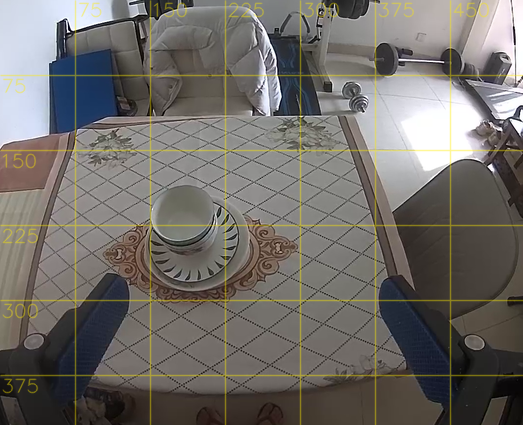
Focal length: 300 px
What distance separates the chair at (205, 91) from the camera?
Approx. 51.2 inches
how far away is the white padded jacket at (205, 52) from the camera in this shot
Approx. 44.8 inches
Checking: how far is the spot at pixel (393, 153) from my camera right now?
Approx. 68.9 inches
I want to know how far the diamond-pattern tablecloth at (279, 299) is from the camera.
Approx. 22.3 inches
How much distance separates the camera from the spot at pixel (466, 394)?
Approx. 2.2 inches
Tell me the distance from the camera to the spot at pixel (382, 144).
Approx. 70.3 inches
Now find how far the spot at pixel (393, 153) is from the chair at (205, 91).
Approx. 47.1 inches
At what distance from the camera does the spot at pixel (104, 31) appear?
Approx. 41.4 inches
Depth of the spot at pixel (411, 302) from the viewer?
Approx. 3.9 inches
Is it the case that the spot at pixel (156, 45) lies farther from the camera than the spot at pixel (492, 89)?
No
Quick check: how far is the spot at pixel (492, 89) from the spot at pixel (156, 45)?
Approx. 118.8 inches
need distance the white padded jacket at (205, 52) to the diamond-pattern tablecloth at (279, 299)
Approx. 41.3 inches
